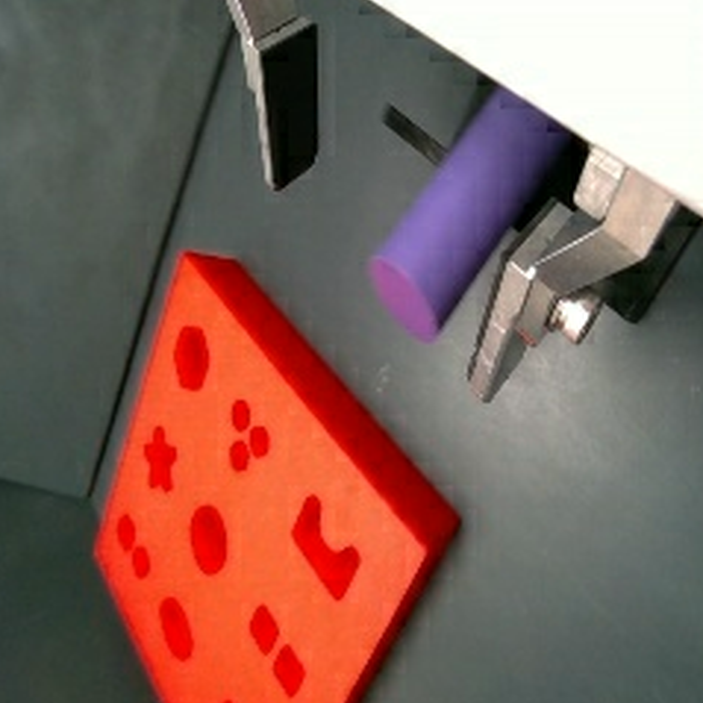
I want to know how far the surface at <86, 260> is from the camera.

0.410 m

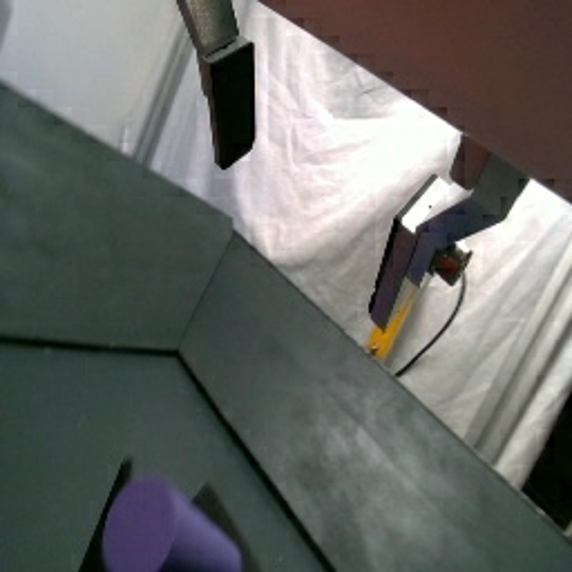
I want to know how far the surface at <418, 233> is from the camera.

0.144 m

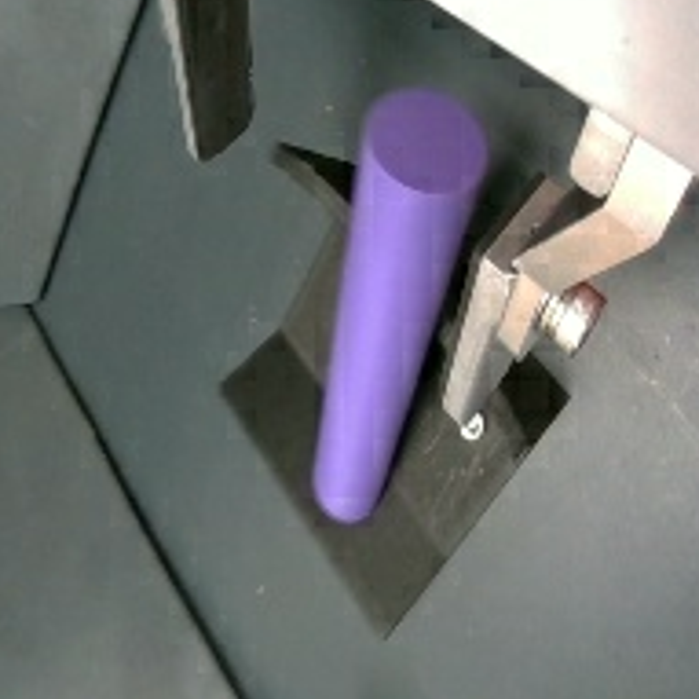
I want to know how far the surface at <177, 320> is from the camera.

0.345 m

